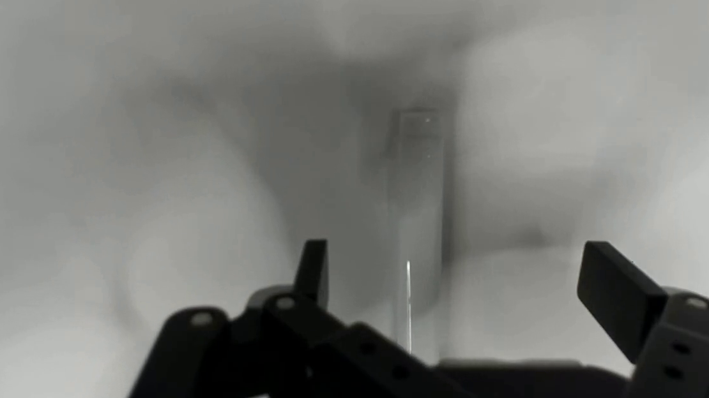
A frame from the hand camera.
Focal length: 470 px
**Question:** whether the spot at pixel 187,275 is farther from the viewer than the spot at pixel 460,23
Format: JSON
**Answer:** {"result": true}

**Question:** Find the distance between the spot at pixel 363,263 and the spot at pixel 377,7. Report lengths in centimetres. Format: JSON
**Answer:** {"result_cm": 9.8}

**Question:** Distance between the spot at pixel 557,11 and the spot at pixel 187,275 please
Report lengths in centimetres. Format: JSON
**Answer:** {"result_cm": 17.5}

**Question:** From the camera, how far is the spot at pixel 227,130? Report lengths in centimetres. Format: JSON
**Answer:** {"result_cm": 18.0}

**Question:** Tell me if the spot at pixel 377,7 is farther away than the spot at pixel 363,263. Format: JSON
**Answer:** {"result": false}

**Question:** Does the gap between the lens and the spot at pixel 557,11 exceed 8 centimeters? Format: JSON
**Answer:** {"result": true}

